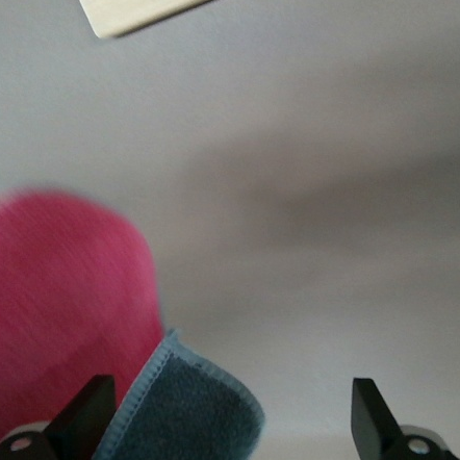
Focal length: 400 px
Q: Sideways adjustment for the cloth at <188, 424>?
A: 1.8 centimeters left
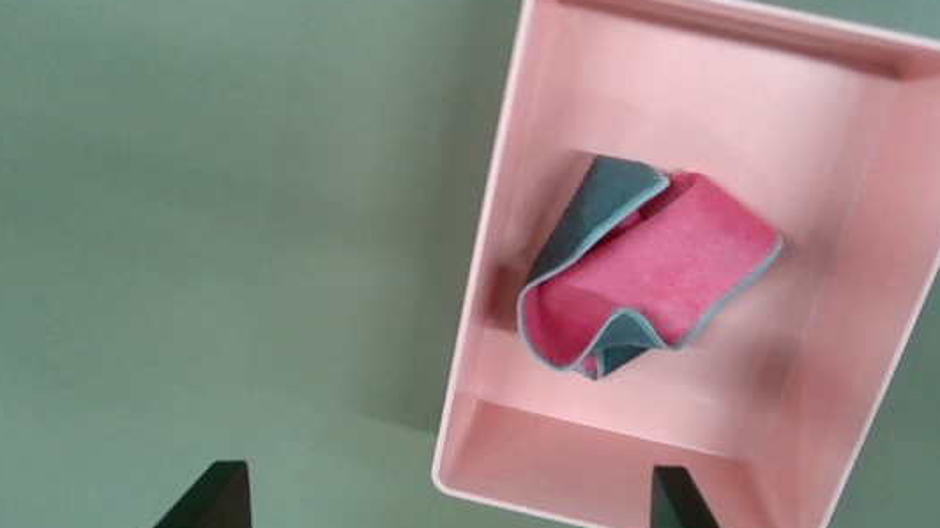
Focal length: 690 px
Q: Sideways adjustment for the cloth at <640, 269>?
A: 10.3 centimeters right
